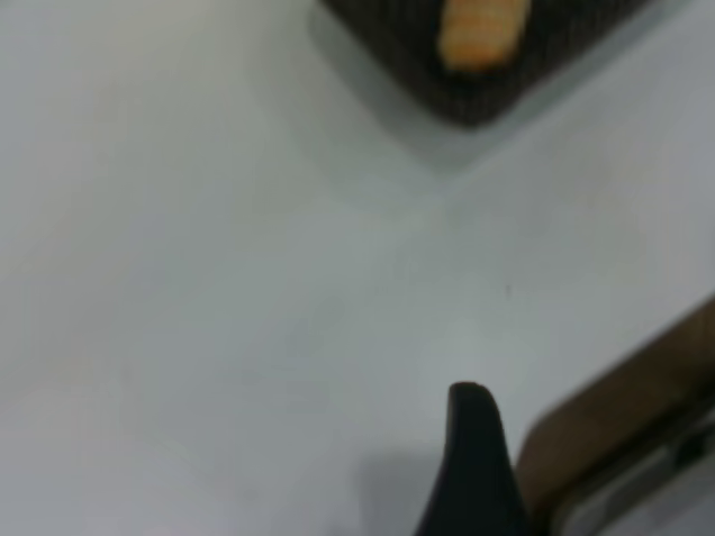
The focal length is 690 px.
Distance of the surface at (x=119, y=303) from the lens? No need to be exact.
54 centimeters.
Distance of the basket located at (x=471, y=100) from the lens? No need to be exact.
46 centimeters.
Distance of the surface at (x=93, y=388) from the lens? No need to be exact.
53 centimeters.
